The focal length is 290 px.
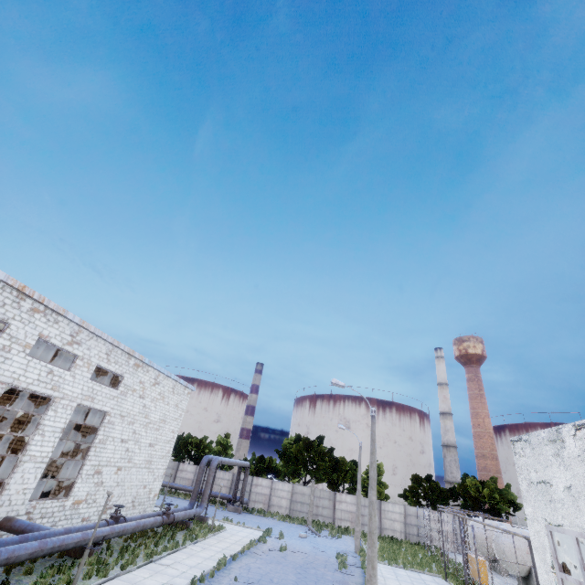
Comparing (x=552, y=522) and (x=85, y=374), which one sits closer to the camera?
(x=552, y=522)

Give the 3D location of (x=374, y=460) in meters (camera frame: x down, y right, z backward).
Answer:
(8.36, 4.08, -14.57)

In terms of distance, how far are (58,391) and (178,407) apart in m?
13.6

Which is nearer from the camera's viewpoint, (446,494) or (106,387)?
(106,387)

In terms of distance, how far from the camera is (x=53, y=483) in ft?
67.3

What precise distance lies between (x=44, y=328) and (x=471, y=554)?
31.5m

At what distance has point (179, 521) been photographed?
24.1 metres

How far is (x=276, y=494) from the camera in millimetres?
39938

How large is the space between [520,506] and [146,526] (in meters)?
44.9

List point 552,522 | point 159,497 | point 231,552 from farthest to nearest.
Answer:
point 159,497
point 231,552
point 552,522

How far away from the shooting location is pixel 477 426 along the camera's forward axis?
6844 centimetres

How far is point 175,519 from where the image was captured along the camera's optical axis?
21828mm

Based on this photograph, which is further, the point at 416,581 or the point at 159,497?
the point at 159,497

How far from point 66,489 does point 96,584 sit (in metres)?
9.07

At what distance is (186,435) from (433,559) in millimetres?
38731

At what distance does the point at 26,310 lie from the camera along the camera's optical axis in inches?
600

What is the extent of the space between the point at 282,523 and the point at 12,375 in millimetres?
32232

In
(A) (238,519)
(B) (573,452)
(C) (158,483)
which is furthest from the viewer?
(A) (238,519)

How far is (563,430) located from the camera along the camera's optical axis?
9.35 metres

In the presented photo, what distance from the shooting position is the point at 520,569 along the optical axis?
23.4 metres

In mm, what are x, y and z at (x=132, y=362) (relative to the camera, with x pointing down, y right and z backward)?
(5446, -12494, -22781)

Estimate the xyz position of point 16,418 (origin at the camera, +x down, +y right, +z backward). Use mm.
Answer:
(9675, -21214, -22516)

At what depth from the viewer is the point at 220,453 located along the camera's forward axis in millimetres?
45375
